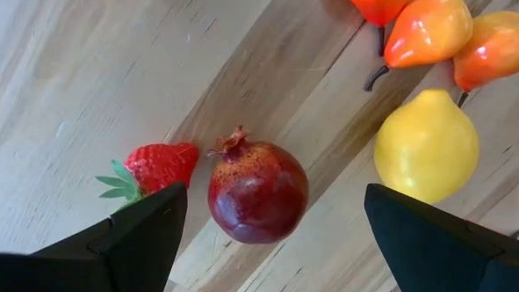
If the wrist turned the camera toward the strawberry located at [151, 169], would it be turning right or left?
left
Suppose this photo were printed on window glass so it reads correctly from indoors. Seen from outdoors, is the yellow lemon to the right or left of the strawberry located at [151, 169]?
left
To protect a centred gripper from the yellow lemon, on which side should a bumper pad go, left or right?
right
Using top-left origin pixel coordinates, which of the yellow lemon or the dark-red fruit located at [257, 192] has the minimum vertical coordinate?
the yellow lemon
